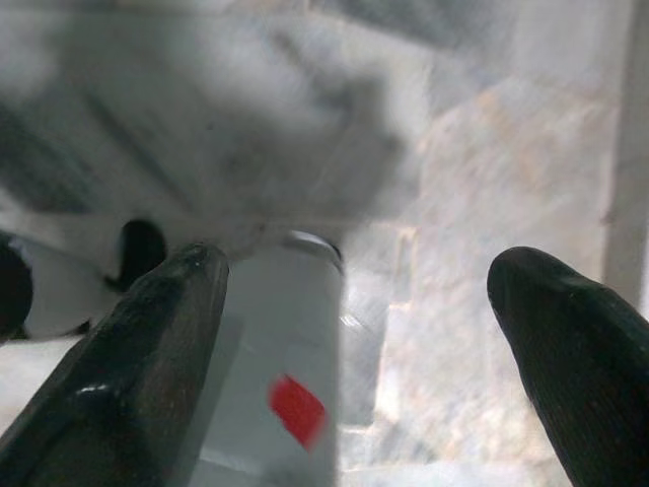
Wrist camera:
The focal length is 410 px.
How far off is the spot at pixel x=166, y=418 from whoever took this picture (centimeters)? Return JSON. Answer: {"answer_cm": 6.6}
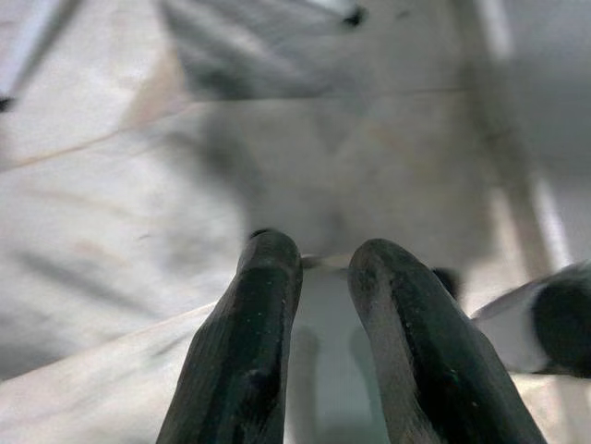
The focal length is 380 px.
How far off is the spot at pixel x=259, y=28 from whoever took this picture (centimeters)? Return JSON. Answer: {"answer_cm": 62.4}
